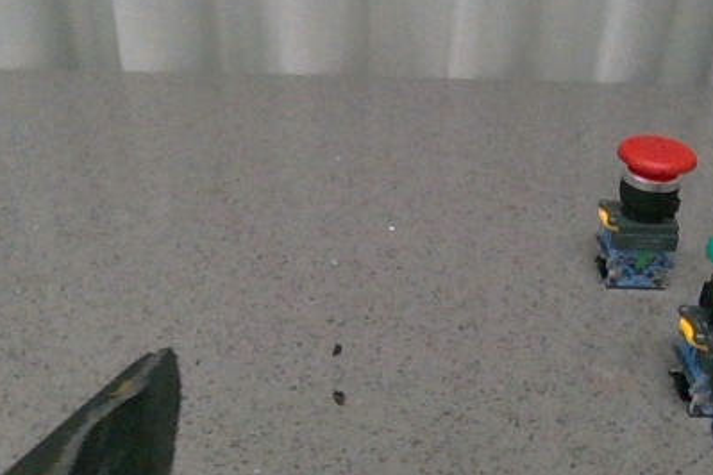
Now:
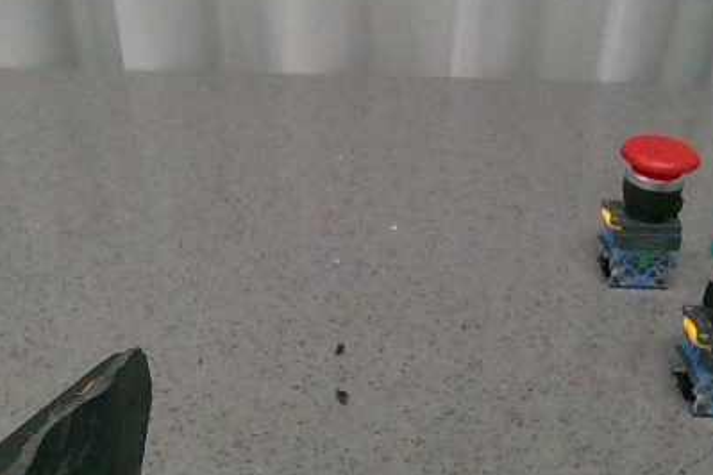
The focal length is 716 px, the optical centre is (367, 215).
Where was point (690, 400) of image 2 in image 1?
[687, 401]
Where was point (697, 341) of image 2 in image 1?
[694, 342]
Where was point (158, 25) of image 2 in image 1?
[156, 26]
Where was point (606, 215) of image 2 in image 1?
[603, 215]
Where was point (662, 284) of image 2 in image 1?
[659, 285]
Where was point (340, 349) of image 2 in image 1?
[337, 349]
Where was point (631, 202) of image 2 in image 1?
[628, 203]
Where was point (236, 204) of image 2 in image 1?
[234, 205]
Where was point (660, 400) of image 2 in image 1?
[656, 401]
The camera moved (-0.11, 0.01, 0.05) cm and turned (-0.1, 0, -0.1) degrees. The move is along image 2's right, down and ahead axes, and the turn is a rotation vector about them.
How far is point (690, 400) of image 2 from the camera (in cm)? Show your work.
Same point in image 1: (687, 401)
Lens distortion: small
Corrected for the turn = (687, 401) rotated by (0.1, 0, 0.1) degrees = (687, 400)
Disparity in x = 687 - 690 = -3 px, too small to triangulate
Depth ~ 31.3 cm
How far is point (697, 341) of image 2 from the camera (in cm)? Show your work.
Same point in image 1: (694, 342)
Lens distortion: small
Corrected for the turn = (694, 342) rotated by (0.1, 0, 0.1) degrees = (694, 341)
Disparity in x = 694 - 697 = -3 px, too small to triangulate
Depth ~ 28.9 cm
